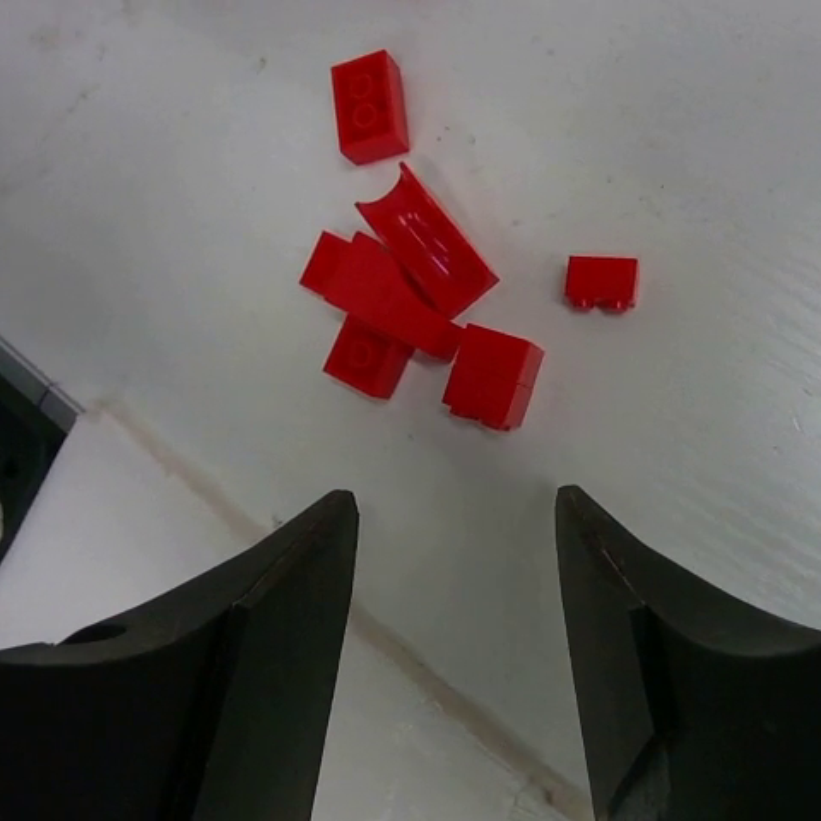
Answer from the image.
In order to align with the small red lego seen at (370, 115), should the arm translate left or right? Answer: left
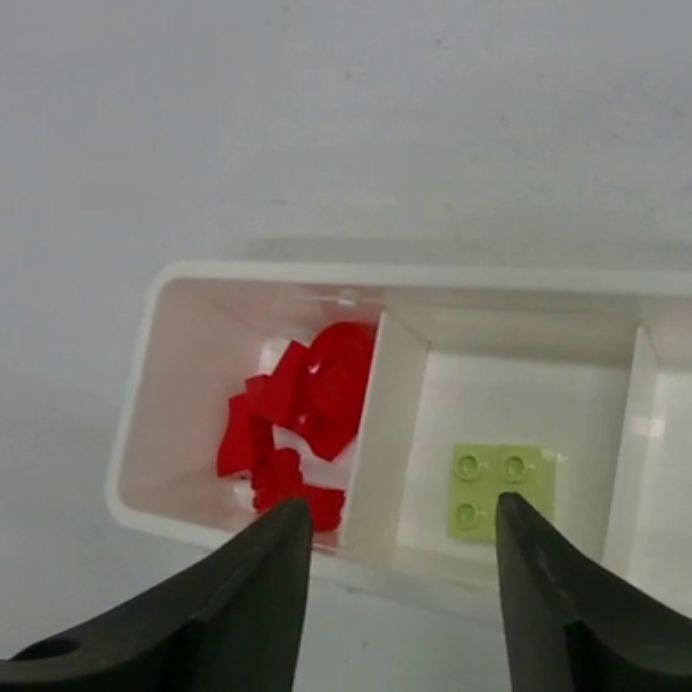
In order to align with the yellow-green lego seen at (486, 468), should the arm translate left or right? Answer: right
